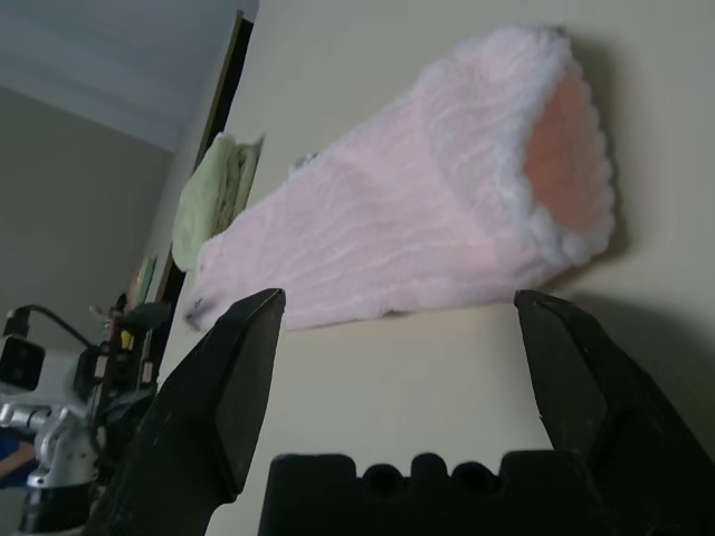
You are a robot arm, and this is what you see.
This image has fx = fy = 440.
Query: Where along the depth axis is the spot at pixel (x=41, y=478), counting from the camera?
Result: It's roughly 0.504m from the lens.
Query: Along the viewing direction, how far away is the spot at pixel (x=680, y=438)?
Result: 0.069m, roughly.
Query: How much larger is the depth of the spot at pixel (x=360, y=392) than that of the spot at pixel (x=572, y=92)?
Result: Around 0.087m deeper.
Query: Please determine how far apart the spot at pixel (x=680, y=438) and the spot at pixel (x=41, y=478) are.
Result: The distance is about 0.635m.
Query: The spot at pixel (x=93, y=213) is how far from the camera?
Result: Somewhere near 2.161m.
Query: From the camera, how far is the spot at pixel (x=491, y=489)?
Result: About 0.062m.
